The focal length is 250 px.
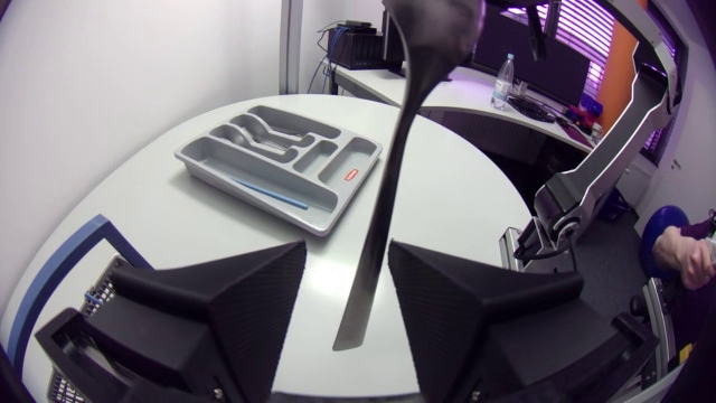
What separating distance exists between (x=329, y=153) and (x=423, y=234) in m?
0.26

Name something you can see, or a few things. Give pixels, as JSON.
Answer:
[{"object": "thin blue stick", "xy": [285, 199]}]

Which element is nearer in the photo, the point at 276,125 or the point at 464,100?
the point at 276,125

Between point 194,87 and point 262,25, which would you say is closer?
point 194,87

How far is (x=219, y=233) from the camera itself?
362mm

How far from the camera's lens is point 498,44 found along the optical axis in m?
1.18

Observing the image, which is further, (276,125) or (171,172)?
(276,125)

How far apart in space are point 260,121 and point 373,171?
0.29m

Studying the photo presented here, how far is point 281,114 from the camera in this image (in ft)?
2.01

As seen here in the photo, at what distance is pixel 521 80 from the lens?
1.25m

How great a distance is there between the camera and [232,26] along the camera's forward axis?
0.74 m

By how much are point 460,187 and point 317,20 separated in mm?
1409

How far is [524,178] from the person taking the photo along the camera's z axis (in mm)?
1803

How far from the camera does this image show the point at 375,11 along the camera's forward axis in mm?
1730

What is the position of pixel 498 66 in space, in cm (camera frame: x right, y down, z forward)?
(93.7, -72.1, 125.5)

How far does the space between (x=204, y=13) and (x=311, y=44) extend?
0.91m

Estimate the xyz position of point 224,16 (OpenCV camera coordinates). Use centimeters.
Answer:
(-43.6, -58.8, 67.8)

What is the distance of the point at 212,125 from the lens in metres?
0.64
